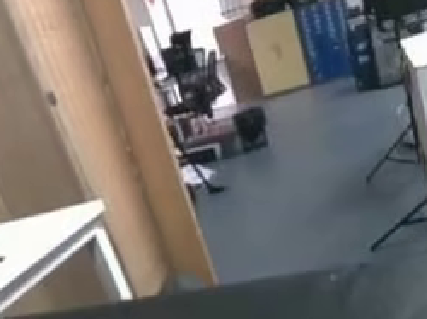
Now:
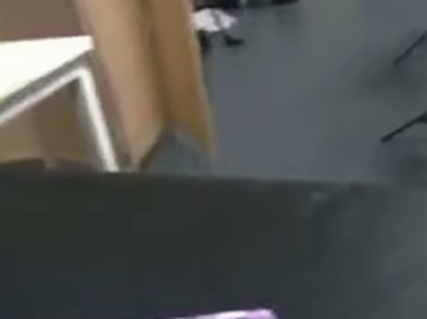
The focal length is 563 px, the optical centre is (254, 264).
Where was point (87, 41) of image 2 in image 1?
[100, 204]
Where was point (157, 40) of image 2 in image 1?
[151, 197]
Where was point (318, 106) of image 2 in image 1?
[306, 230]
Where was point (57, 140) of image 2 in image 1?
[69, 302]
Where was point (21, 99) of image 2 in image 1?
[50, 261]
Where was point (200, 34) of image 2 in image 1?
[188, 187]
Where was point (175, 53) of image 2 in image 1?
[168, 206]
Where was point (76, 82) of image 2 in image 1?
[93, 240]
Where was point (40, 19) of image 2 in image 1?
[46, 197]
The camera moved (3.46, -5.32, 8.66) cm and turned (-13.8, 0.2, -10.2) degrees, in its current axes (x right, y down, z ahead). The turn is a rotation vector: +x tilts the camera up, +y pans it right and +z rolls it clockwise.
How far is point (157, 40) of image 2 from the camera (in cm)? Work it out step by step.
Same point in image 1: (151, 197)
Lens distortion: small
Corrected for the turn = (151, 197) rotated by (13.8, -0.2, 10.2) degrees = (169, 34)
Disparity in x = 169 - 157 = 12 px
Pixels from centre = 169 - 254 = -85 px
Depth = (focal length * move right - pixels from centre * move ahead) / disparity = (563 * 3.46 - (-85) * 8.66) / 12 = (1947.98 - (-736.1)) / 12 = 2684.08 / 12 = 223.7 cm
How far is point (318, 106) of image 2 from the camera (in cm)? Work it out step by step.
Same point in image 1: (306, 230)
Lens distortion: small
Corrected for the turn = (306, 230) rotated by (13.8, -0.2, 10.2) degrees = (324, 100)
Disparity in x = 324 - 318 = 6 px, too small to triangulate
Depth by eye: about 278.5 cm
